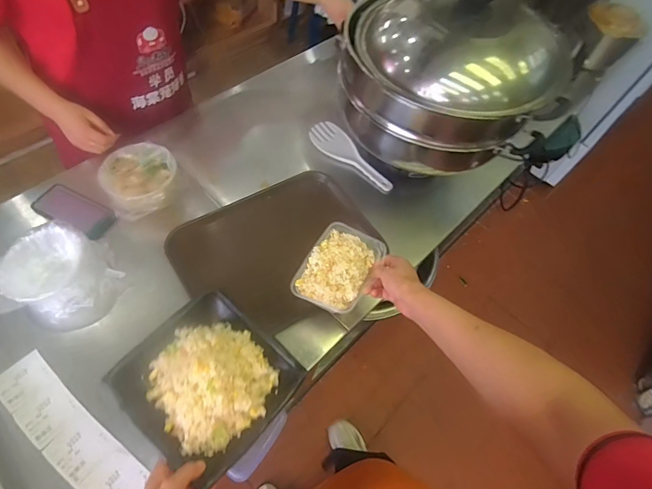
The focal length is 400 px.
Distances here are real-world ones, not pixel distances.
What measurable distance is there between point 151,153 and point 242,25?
1800 millimetres

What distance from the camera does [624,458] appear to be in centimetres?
28.9

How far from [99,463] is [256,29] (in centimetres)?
236.6

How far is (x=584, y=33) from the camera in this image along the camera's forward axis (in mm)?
1095

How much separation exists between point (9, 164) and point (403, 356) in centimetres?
191.5

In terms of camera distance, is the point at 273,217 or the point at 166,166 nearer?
the point at 166,166

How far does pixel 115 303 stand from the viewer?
73.3 cm

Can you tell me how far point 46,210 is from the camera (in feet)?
2.634

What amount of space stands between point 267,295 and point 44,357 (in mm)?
437

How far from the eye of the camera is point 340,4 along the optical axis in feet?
3.269

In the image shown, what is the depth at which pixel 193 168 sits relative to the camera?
1089 millimetres

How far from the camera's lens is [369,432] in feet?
4.491

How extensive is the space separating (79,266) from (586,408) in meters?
0.772

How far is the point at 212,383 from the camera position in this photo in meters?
0.532

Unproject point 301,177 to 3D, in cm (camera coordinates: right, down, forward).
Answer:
(-5.5, -14.7, 87.3)

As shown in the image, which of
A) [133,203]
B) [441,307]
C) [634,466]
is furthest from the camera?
[133,203]

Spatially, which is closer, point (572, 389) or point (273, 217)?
point (572, 389)

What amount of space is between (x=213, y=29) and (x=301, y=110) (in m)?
1.247

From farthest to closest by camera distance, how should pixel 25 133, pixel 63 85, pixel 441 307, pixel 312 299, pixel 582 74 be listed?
pixel 25 133
pixel 582 74
pixel 63 85
pixel 312 299
pixel 441 307

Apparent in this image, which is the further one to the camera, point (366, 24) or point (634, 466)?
point (366, 24)

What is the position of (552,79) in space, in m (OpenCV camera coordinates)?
(0.424, -0.309, 0.760)

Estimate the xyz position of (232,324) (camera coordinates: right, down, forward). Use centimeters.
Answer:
(-14.5, 12.4, 60.9)

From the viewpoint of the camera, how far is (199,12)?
2.014 m
